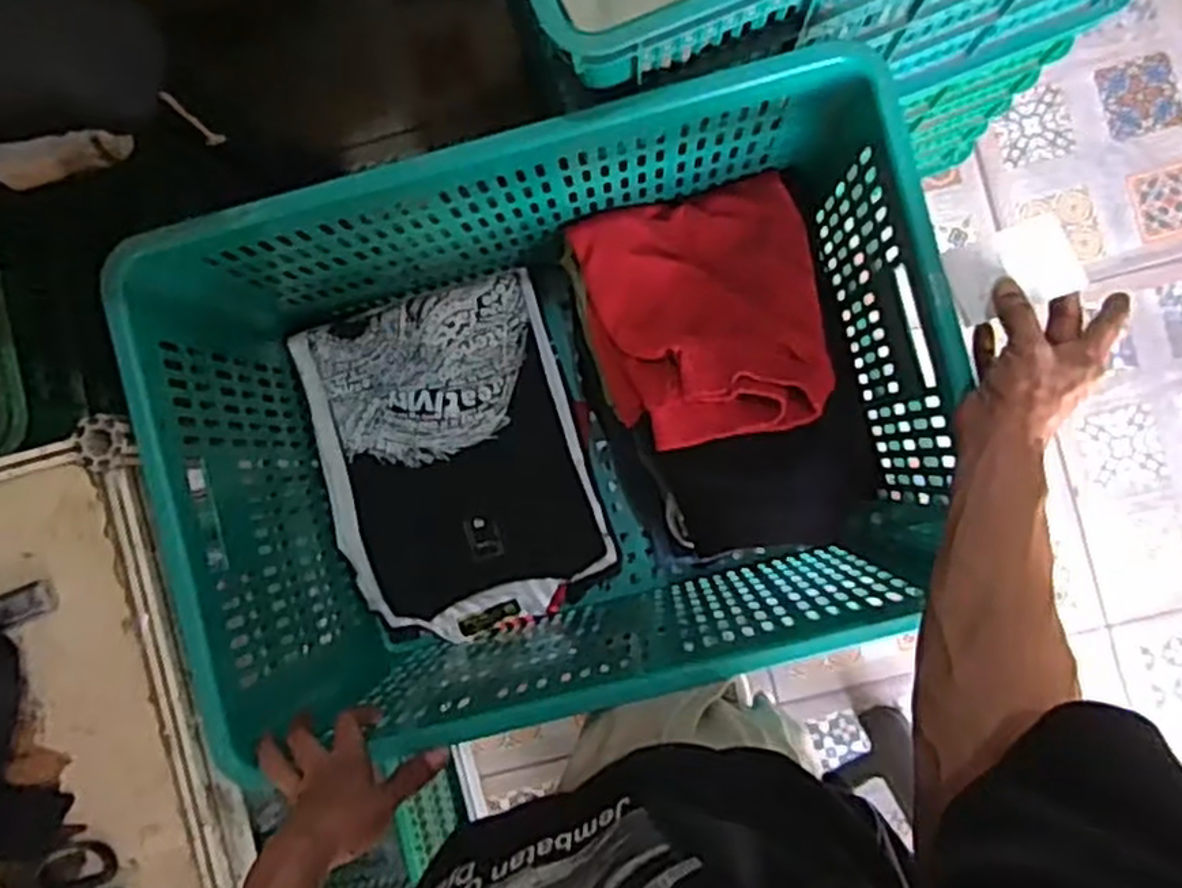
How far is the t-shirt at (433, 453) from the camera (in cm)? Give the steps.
Edges: (398, 300), (504, 627)
True size ~ 35.9 cm
Size in the image = sqrt((504 - 398)**2 + (627 - 300)**2) = 344 px
Focal length ~ 900 px
Depth = focal length * true size / size in the image = 900 * 35.9 / 344 = 93.9 cm
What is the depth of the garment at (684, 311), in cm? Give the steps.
Edges: (682, 200), (737, 437)
True size ~ 22.1 cm
Size in the image = sqrt((737 - 682)**2 + (437 - 200)**2) = 243 px
Depth = focal length * true size / size in the image = 900 * 22.1 / 243 = 81.9 cm
